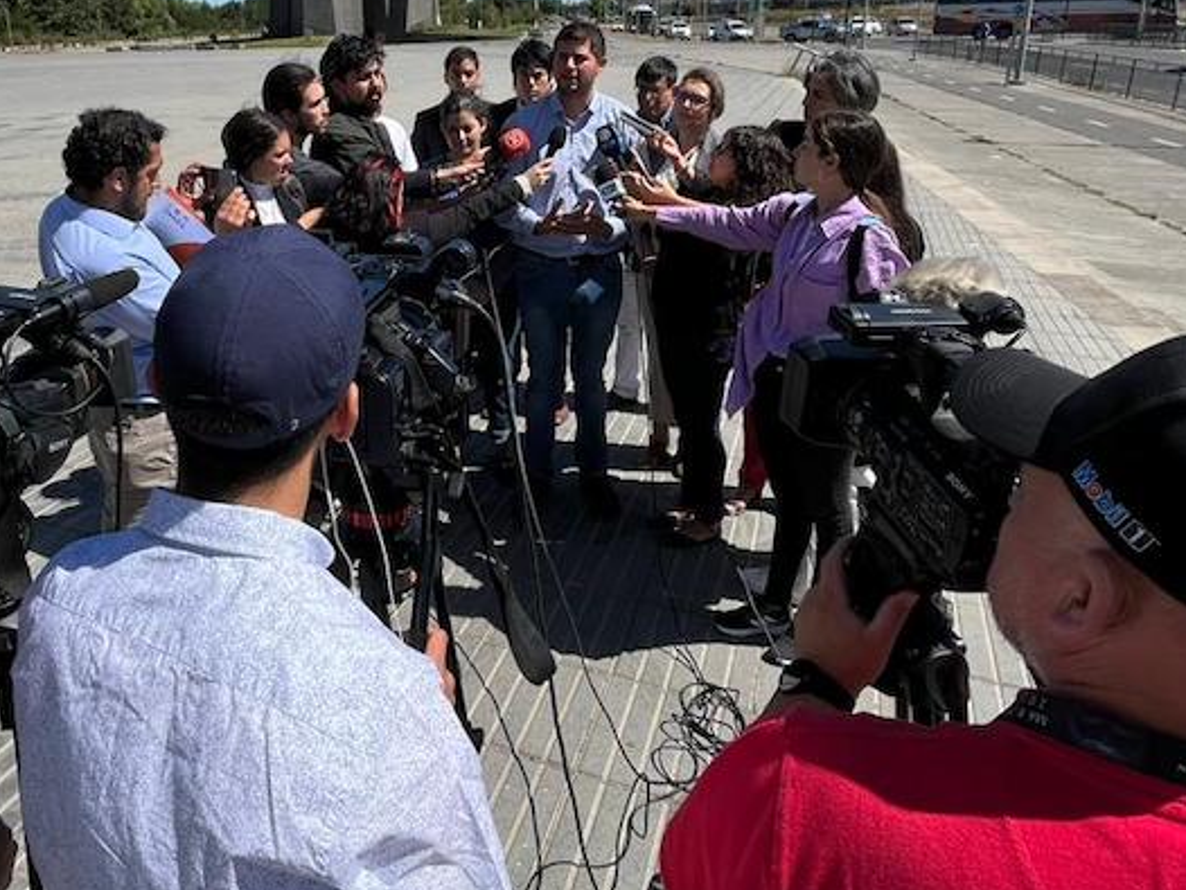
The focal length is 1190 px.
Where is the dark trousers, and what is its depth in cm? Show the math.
Position in the image: (799, 490)
Endpoints: (779, 359), (790, 604)
Apparent size = sqrt((790 - 779)^2 + (604 - 359)^2) = 245 px
Physical size: about 78.6 cm
Depth = focal length * physical size / apparent size = 1190 * 78.6 / 245 = 381.8 cm
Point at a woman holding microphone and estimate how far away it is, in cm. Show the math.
Position in the image: (788, 314)
Endpoints: (774, 636), (817, 120)
Apparent size = sqrt((817 - 774)^2 + (636 - 120)^2) = 518 px
Physical size: about 160.9 cm
Depth = focal length * physical size / apparent size = 1190 * 160.9 / 518 = 369.6 cm
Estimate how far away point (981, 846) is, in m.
1.241
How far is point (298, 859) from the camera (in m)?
1.400
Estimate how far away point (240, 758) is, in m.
1.409
